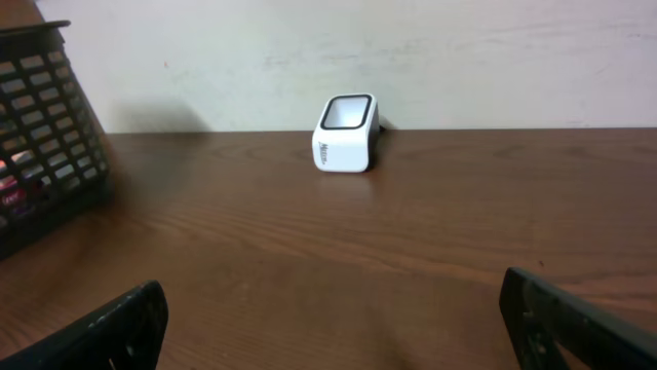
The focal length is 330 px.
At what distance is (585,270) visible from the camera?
28.8 cm

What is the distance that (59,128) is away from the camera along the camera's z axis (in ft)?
1.64

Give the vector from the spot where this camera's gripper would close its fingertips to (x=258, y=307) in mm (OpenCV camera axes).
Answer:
(-64, 83, 221)

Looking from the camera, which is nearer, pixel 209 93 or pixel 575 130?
pixel 575 130

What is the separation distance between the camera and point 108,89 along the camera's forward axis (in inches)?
34.28

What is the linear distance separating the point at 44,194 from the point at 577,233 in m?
0.70

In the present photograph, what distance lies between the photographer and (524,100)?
51.8 centimetres

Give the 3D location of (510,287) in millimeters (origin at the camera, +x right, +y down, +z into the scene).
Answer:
(51, 29, 91)

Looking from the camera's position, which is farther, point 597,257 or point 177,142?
point 177,142

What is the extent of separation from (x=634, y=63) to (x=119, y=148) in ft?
3.28

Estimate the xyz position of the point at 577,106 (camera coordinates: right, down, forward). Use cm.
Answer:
(37.8, -11.6, 49.5)

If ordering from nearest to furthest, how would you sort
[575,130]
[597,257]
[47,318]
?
[597,257] → [47,318] → [575,130]

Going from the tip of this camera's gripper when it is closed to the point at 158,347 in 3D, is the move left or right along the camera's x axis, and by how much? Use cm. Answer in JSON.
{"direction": "left", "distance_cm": 4.7}

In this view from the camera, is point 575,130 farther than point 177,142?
No

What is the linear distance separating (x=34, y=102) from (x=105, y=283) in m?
0.29

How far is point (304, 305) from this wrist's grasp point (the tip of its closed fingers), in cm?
22.9

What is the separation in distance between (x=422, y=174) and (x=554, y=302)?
0.41 metres

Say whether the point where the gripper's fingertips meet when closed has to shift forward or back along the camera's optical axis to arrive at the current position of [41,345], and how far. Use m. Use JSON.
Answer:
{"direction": "back", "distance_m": 0.033}

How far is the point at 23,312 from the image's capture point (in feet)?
1.20

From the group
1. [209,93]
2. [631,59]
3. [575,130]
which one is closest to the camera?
[631,59]

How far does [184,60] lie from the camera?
0.73 metres

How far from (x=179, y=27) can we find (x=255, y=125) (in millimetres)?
251

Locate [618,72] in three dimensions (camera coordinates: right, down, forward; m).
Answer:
(0.404, -0.153, 0.455)

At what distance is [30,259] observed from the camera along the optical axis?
45.7cm

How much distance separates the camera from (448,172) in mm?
464

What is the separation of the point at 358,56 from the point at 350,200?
0.924ft

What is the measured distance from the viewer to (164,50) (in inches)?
28.82
